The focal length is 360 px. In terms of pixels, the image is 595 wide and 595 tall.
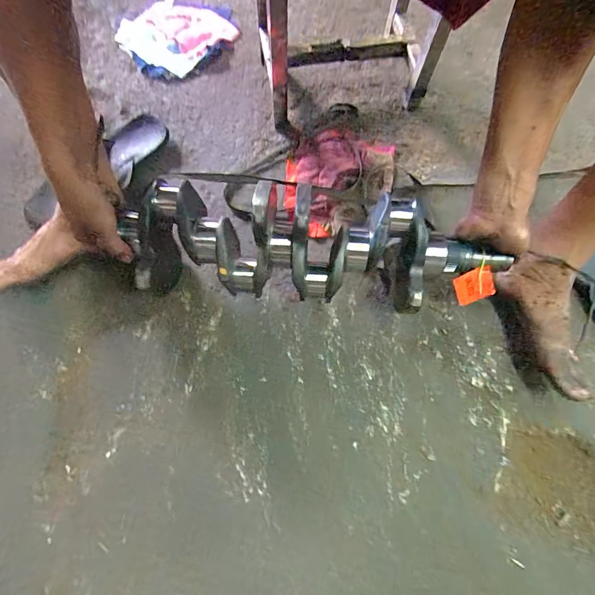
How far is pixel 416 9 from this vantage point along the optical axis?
685 mm

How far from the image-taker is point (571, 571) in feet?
1.591

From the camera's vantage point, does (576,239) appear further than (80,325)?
No

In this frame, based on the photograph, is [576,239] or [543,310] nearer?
[576,239]

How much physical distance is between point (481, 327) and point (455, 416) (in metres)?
0.142

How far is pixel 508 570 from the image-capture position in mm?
478

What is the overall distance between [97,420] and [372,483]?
40.2 centimetres

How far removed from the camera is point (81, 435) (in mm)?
521

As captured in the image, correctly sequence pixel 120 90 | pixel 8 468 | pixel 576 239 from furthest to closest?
pixel 120 90 > pixel 8 468 > pixel 576 239

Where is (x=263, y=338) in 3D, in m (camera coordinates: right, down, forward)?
(-0.053, 0.063, 0.563)

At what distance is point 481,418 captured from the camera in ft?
1.745

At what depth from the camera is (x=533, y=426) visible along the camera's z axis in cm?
52.9

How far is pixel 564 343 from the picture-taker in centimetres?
49.4

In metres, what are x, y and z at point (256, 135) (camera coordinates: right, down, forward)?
(-0.077, -0.306, 0.692)

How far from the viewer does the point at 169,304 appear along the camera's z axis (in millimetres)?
583

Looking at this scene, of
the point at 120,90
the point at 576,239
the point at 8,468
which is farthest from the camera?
the point at 120,90

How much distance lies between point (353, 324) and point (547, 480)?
352mm

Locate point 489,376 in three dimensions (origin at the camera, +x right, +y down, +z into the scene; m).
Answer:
(0.289, 0.118, 0.549)

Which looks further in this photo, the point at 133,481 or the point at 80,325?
the point at 80,325

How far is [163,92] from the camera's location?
73.0 cm

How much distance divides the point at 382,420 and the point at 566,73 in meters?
0.442

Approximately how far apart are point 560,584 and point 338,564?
11.46 inches

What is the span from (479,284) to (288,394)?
0.309 m
